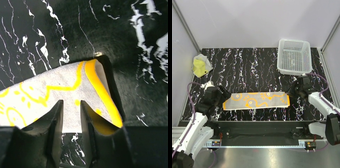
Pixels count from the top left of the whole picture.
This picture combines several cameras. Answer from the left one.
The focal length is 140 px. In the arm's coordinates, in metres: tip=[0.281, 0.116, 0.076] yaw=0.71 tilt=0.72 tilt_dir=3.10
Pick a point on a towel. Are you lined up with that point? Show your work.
Towel: at (47, 94)
Spot straight below the gripper: (91, 87)
Gap right in the picture ≈ -0.090 m
Gap up in the picture ≈ -0.039 m
Picture right, in the arm's axes = (cos(yaw), sin(yaw)) = (cos(0.71), sin(0.71)) = (0.758, 0.652)
Picture up, in the arm's axes = (-sin(yaw), cos(yaw)) = (-0.652, 0.758)
Move = gap right × picture right + gap up × picture up = -0.090 × (0.758, 0.652) + (-0.039) × (-0.652, 0.758) = (-0.043, -0.088) m
Target = tip + move = (0.281, 0.116) + (-0.043, -0.088) = (0.238, 0.028) m
Distance to move = √((-0.043)² + (-0.088)²) = 0.098 m
Lined up (within 0.02 m)? 0.098 ≥ 0.02, so no
